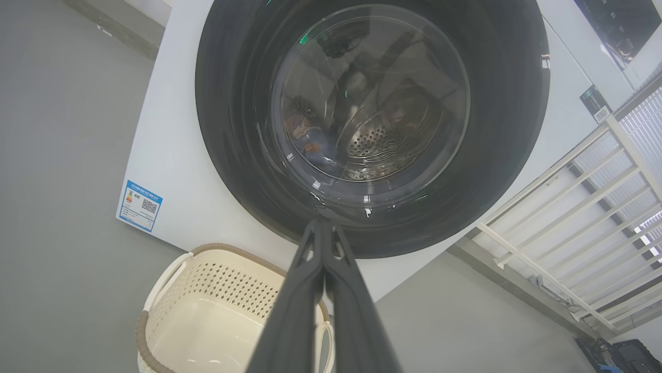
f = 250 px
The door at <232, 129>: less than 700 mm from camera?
yep

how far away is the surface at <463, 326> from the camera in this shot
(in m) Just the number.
0.949

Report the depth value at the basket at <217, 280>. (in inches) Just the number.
18.4

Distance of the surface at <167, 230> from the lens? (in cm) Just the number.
48.2

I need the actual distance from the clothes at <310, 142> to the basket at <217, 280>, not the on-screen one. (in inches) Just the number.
12.3

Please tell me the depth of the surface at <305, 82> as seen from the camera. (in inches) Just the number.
14.2

